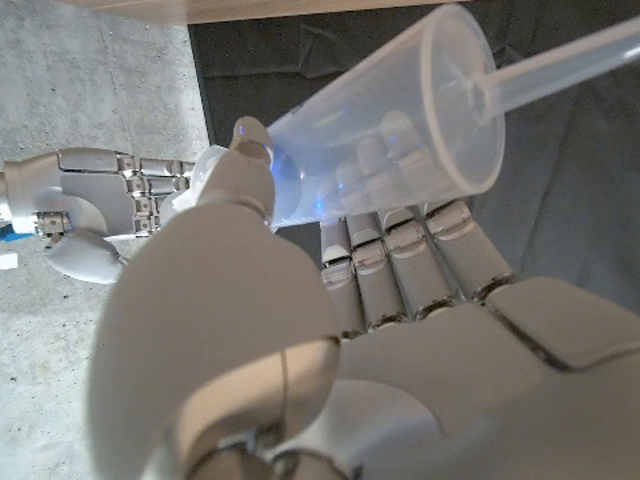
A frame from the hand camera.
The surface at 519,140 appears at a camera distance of 0.465 m.
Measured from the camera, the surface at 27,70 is 0.664 m away.
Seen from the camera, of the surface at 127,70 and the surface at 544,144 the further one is the surface at 127,70.
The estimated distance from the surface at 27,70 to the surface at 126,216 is 0.577 m.
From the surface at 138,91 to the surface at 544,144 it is 0.936 m.
